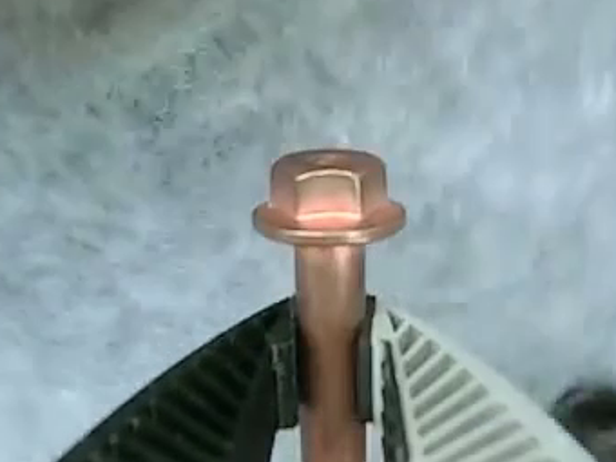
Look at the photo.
The camera is separated from the copper bolt at (330,220) by 11.3cm.
The camera is separated from the surface at (258,406) by 10.5cm.
The camera is separated from the surface at (129,267) by 14.7cm.
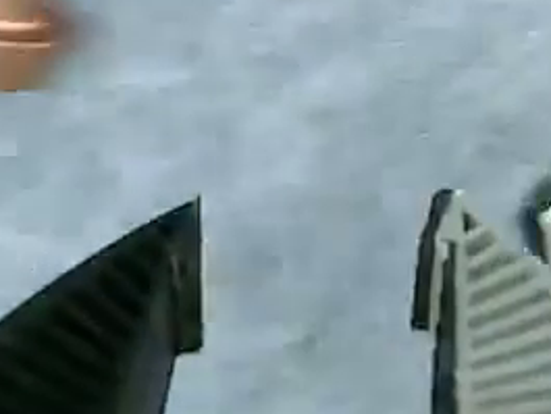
The camera is separated from the surface at (173,150) by 16.3cm.
The camera is separated from the surface at (96,286) by 10.8cm.
The camera is separated from the surface at (377,117) by 17.4cm.
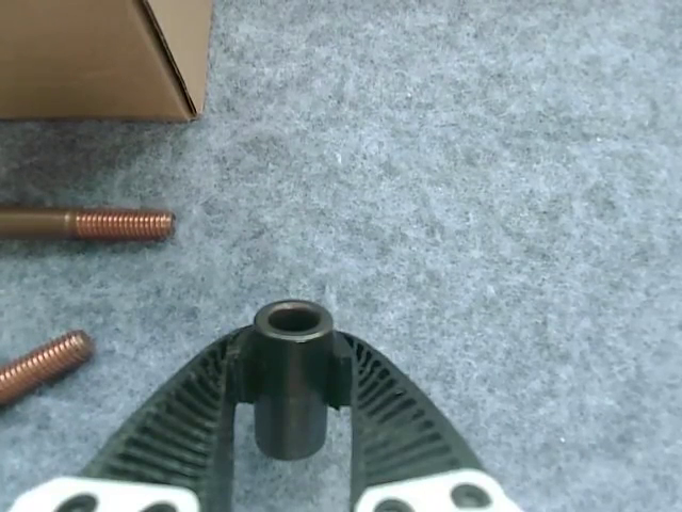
The camera is separated from the surface at (510,246) by 14.6cm.
The camera is separated from the black sleeve at (289,372) by 10.4cm.
The camera is separated from the surface at (357,131) by 15.6cm.
